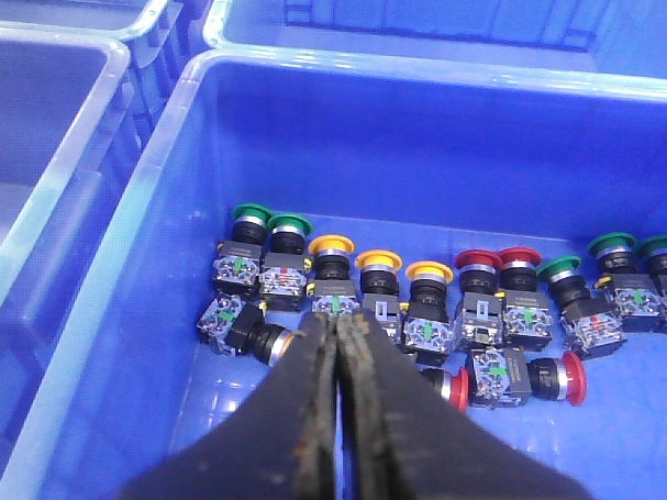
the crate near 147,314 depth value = 30.4 cm
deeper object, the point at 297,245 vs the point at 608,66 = The point at 608,66
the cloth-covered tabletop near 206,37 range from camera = Not in the image
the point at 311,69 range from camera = 37.0 cm
